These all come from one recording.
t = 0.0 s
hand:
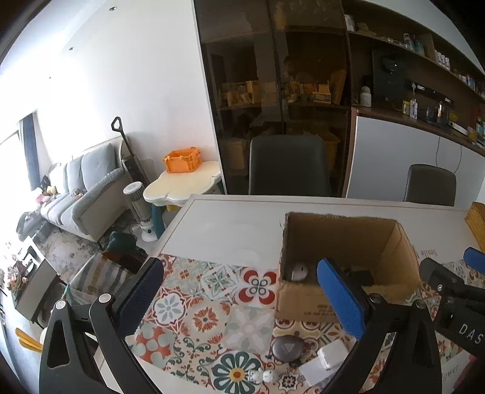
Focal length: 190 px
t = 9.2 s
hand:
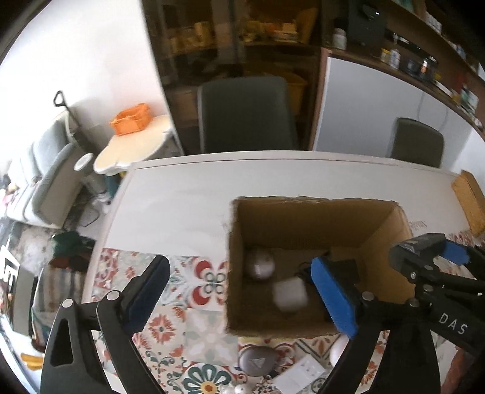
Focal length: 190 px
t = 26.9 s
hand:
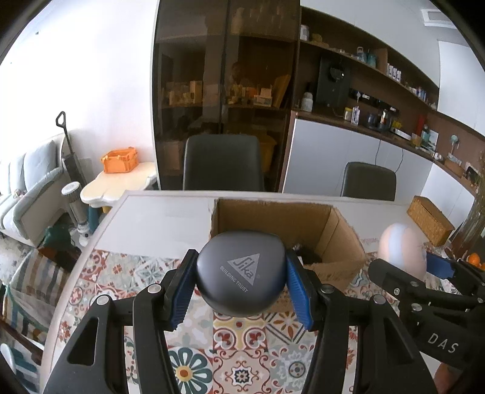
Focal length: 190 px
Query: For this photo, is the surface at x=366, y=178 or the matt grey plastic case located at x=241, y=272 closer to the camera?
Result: matt grey plastic case located at x=241, y=272
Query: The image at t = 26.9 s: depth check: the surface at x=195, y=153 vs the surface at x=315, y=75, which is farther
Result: surface at x=315, y=75
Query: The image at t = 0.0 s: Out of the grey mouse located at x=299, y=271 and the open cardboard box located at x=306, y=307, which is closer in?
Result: open cardboard box
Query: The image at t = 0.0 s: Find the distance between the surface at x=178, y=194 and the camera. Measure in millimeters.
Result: 1235
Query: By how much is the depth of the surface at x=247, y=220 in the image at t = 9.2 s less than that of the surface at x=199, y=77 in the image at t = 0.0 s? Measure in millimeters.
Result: 965
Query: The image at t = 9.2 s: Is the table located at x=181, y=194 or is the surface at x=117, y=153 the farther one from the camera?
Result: surface at x=117, y=153
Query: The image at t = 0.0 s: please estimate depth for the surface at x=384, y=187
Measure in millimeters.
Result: 906
